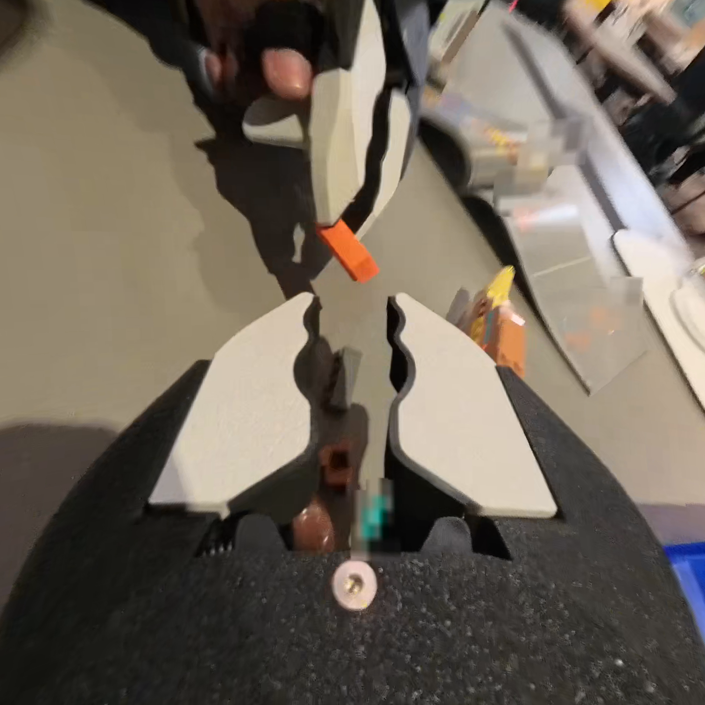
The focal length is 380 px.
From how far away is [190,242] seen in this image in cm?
18.4

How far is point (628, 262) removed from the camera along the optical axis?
15.70 inches

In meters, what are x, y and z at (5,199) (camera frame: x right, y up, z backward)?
(-0.146, 0.066, -0.154)

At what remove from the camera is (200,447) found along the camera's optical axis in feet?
0.243

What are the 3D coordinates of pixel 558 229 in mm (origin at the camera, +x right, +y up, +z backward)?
(184, 111, -325)

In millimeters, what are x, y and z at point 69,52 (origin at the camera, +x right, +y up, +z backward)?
(-156, 167, -195)

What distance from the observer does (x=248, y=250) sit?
197 mm

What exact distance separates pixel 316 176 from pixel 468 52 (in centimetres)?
49.3

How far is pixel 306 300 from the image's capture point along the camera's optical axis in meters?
0.119

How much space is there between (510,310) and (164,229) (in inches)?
7.23

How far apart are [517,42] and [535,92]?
0.510ft

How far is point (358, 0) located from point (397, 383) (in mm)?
146

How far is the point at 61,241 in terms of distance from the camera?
0.158m

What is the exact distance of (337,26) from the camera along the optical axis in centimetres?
13.0

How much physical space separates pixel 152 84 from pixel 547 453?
0.276 m

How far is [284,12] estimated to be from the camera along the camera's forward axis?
0.139m

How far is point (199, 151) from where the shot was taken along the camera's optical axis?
8.21 inches
